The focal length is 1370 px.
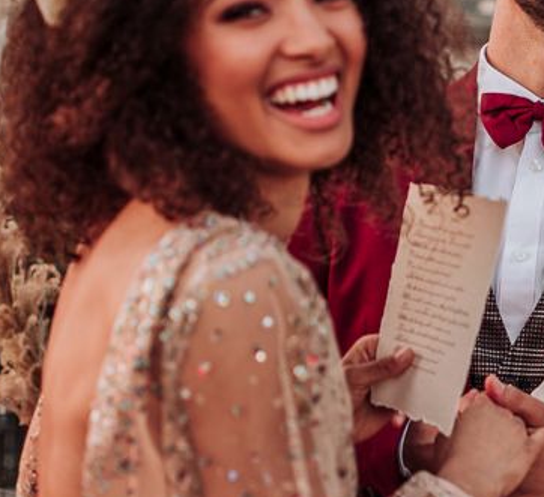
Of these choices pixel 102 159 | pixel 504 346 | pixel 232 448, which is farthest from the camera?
pixel 504 346

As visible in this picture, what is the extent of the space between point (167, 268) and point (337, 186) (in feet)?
1.82

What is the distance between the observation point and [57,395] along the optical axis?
166cm

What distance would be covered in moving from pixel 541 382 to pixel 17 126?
1.09 metres

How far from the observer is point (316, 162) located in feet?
5.36

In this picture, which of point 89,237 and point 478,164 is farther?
point 478,164

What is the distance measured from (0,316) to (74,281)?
101 centimetres

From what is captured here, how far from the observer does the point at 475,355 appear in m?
2.45

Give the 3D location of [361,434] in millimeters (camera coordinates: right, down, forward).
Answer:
(134, 277, 2060)

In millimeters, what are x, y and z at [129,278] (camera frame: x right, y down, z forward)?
(-164, 34, 1591)

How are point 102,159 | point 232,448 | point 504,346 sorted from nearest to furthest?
point 232,448, point 102,159, point 504,346

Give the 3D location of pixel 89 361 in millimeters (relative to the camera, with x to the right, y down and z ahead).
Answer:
(-213, 131, 1616)

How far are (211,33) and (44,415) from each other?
52cm

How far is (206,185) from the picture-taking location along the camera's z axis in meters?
1.60

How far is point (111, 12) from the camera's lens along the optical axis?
1605mm

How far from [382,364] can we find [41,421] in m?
0.50

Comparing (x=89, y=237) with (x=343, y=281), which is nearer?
(x=89, y=237)

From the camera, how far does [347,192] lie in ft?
6.99

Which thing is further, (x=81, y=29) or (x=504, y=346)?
(x=504, y=346)

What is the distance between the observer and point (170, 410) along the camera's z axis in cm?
148

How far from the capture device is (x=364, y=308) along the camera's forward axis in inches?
96.3

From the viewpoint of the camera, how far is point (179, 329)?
147cm

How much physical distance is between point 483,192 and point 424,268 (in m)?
0.61
